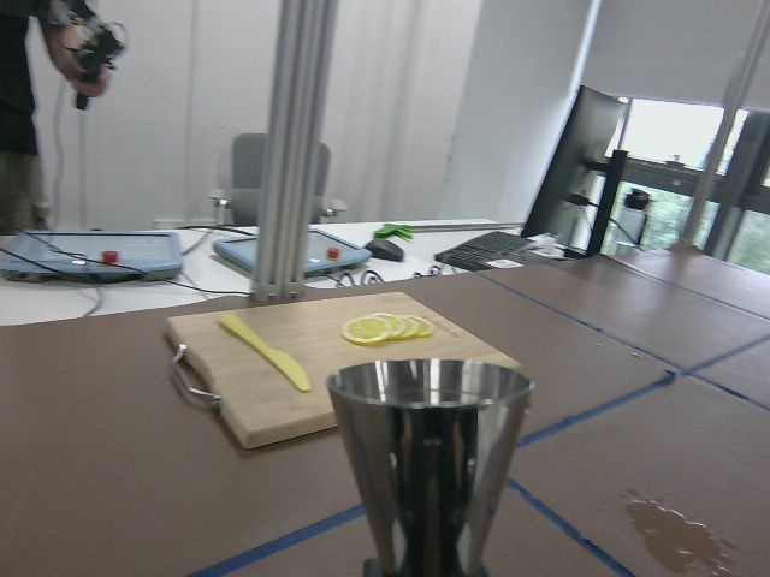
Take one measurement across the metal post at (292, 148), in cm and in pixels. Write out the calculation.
Real span ≈ 6.3 cm
Opposite edges: (268, 146), (318, 151)
Span in the image = √((318 − 268)² + (151 − 146)²) = 50 px
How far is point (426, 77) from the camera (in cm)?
263.6
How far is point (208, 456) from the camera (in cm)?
44.1
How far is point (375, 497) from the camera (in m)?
0.20
